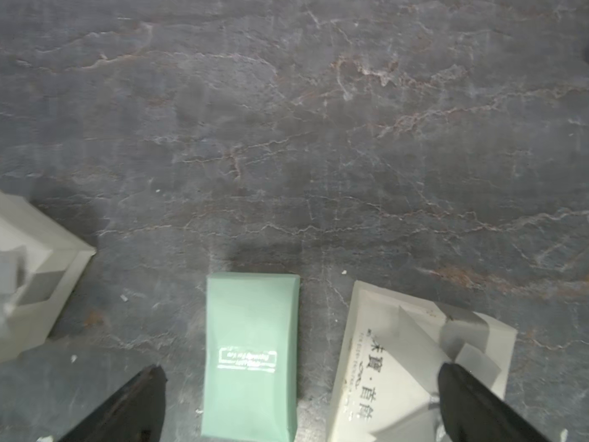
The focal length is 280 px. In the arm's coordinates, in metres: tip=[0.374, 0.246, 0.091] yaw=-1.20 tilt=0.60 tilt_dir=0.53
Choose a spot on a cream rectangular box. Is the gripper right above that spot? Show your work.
Cream rectangular box: pixel (371, 360)
Where the gripper would land: (319, 323)
Error right in the image ~ 0.027 m
Error up in the image ~ -0.007 m
Image right, in the arm's axes = (cos(yaw), sin(yaw)) = (cos(-1.20), sin(-1.20)) = (0.362, -0.932)
Image up, in the arm's axes = (-sin(yaw), cos(yaw)) = (0.932, 0.362)
Move = error right * image right + error up * image up = 0.027 * (0.362, -0.932) + (-0.007) * (0.932, 0.362) = (0.003, -0.028) m
New position = tip + move = (0.374, 0.246) + (0.003, -0.028) = (0.377, 0.218) m
Distance to move = sqrt(0.003**2 + (-0.028)**2) = 0.028 m
Lined up (within 0.02 m)? 0.028 >= 0.02, so no
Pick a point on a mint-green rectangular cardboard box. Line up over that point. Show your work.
Mint-green rectangular cardboard box: pixel (251, 356)
Where the gripper would land: (319, 323)
Error right in the image ~ -0.034 m
Error up in the image ~ -0.011 m
Image right, in the arm's axes = (cos(yaw), sin(yaw)) = (cos(-1.20), sin(-1.20)) = (0.362, -0.932)
Image up, in the arm's axes = (-sin(yaw), cos(yaw)) = (0.932, 0.362)
Move = error right * image right + error up * image up = -0.034 * (0.362, -0.932) + (-0.011) * (0.932, 0.362) = (-0.023, 0.028) m
New position = tip + move = (0.374, 0.246) + (-0.023, 0.028) = (0.351, 0.274) m
Distance to move = sqrt((-0.023)**2 + 0.028**2) = 0.036 m
Lined up to begin with (within 0.02 m)? 0.036 >= 0.02, so no
